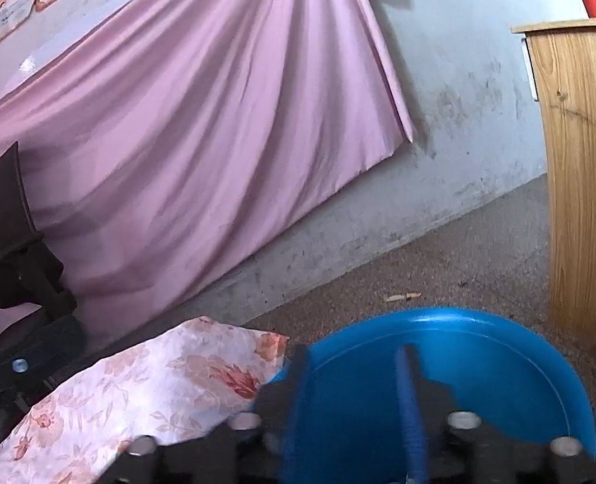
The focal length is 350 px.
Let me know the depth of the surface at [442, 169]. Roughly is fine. I'd estimate 128 cm.
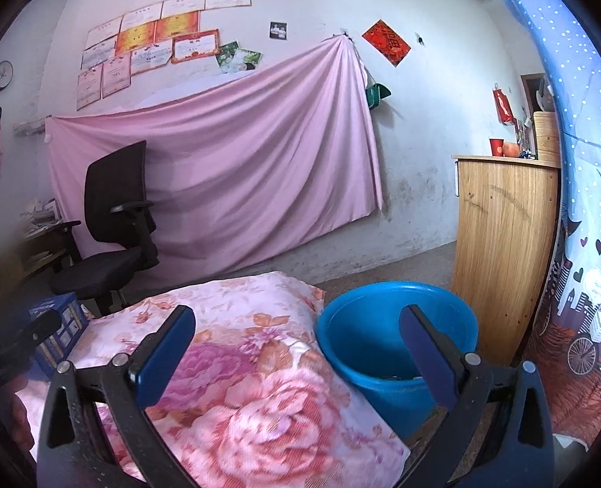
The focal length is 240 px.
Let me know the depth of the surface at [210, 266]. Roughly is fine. I'd estimate 117 cm.
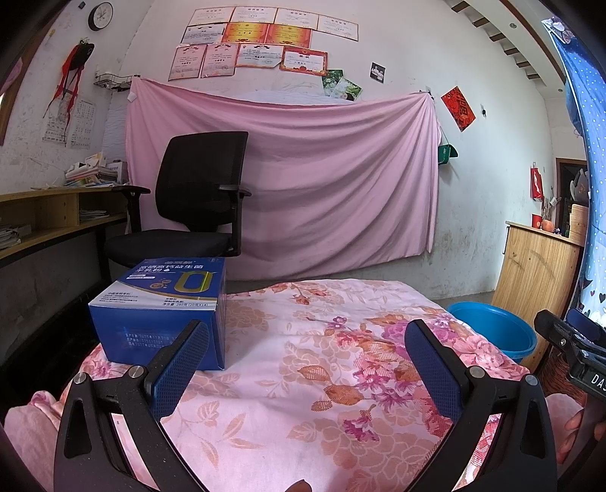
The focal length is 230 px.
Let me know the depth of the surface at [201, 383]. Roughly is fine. I'd estimate 18 cm.
